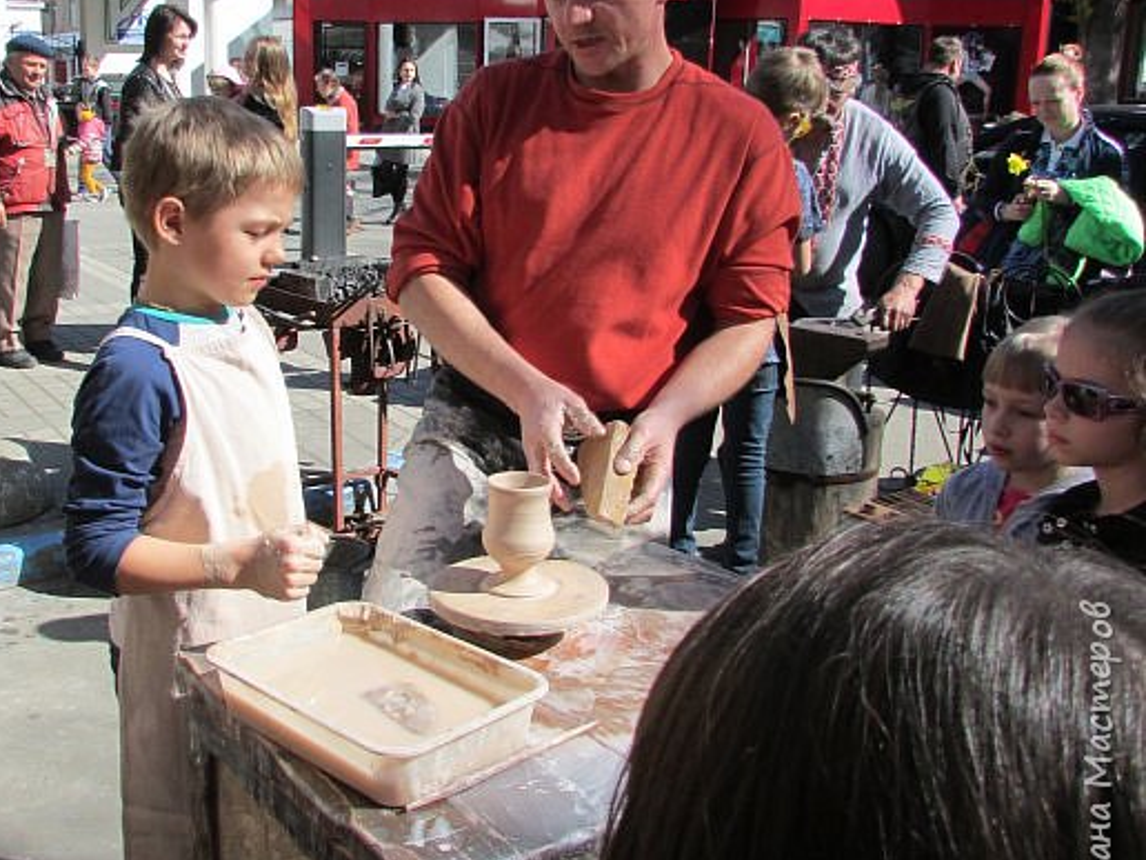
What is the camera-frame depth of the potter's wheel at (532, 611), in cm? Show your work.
Edges: (428, 595), (608, 600)
Actual size across the line of sight ≈ 25.9 cm
Apparent size = √((608 − 428)² + (600 − 595)²) = 180 px
Focal length ≈ 1160 px
Depth = focal length × actual size ÷ apparent size = 1160 × 25.9 ÷ 180 = 166.9 cm
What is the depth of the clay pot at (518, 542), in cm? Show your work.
Edges: (518, 471), (518, 598)
Actual size across the line of sight ≈ 18.2 cm
Apparent size = 598 − 471 = 127 px
Depth = focal length × actual size ÷ apparent size = 1160 × 18.2 ÷ 127 = 166.2 cm
